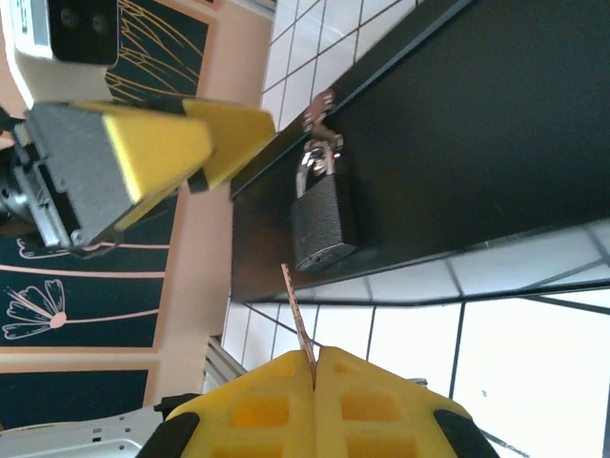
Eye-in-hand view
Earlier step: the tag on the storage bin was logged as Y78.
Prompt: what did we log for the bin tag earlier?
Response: The bin tag was logged as Y78.

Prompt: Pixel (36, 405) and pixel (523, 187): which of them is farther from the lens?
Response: Pixel (36, 405)

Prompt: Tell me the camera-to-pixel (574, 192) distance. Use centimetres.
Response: Roughly 8.2 centimetres

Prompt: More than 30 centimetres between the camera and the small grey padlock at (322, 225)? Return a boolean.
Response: False

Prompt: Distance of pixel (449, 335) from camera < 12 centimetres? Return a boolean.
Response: False

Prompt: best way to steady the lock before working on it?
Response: Grip the body gently, don't yank

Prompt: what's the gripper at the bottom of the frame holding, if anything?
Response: It's holding a thin, copper-coloured strip that looks like a key or pick.

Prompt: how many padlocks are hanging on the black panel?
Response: There is one padlock.

